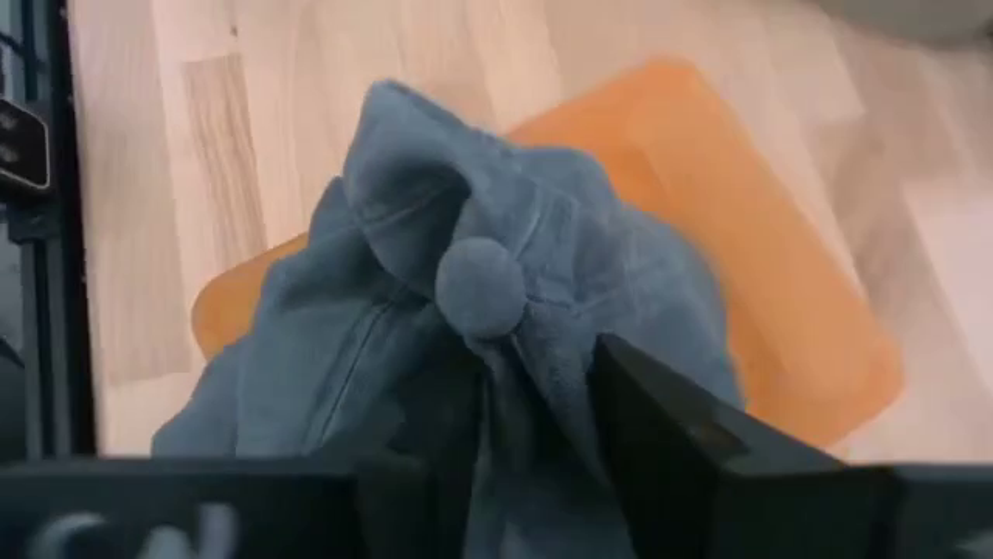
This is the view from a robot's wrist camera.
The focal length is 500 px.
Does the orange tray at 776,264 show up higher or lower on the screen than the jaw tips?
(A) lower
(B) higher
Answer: (B) higher
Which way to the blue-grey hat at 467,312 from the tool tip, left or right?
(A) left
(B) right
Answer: (A) left
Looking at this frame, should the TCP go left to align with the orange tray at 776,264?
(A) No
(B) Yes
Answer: (A) No
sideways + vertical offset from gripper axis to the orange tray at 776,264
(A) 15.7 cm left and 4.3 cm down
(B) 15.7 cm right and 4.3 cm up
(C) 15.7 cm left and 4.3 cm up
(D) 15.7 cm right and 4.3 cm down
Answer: (D) 15.7 cm right and 4.3 cm down
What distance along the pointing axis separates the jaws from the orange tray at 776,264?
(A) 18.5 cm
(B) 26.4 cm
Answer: (A) 18.5 cm
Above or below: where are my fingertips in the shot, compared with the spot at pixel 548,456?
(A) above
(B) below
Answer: (A) above
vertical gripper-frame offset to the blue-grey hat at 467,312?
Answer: 1.9 cm up
